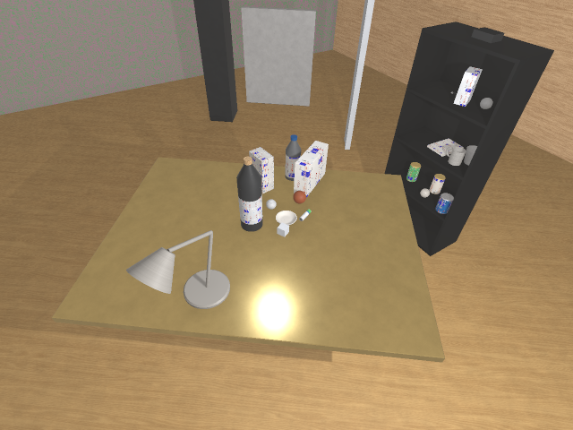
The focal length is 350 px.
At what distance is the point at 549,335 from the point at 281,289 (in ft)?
5.440

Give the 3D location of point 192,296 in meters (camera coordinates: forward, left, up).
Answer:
(1.127, 0.303, -0.265)

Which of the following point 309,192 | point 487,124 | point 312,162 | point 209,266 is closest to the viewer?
point 209,266

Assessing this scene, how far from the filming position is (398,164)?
2.384m

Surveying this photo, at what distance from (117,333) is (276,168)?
1.209m

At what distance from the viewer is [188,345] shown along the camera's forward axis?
1.806 meters

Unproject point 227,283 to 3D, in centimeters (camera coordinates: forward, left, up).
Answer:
(116.8, 19.7, -23.0)

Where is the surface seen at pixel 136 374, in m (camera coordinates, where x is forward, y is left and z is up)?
(1.691, 0.728, -0.775)

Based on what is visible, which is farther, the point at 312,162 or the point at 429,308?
the point at 312,162

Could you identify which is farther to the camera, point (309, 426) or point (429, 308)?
point (309, 426)

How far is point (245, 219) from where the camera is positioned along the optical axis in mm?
1332

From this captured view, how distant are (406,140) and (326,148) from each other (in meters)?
0.839

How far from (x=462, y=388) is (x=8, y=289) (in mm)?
2523

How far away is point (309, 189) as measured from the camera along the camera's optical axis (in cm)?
153.0

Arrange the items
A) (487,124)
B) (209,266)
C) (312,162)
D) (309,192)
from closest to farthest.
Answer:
(209,266) → (312,162) → (309,192) → (487,124)

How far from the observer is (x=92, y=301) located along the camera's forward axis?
1127mm

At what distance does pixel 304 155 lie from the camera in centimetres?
148.6

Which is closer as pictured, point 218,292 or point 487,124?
point 218,292

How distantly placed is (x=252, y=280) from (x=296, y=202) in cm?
43.0

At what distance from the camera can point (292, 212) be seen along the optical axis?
143.6 cm

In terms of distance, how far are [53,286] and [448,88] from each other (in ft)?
8.411

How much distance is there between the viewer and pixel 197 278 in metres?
1.182

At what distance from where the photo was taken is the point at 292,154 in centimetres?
152.5
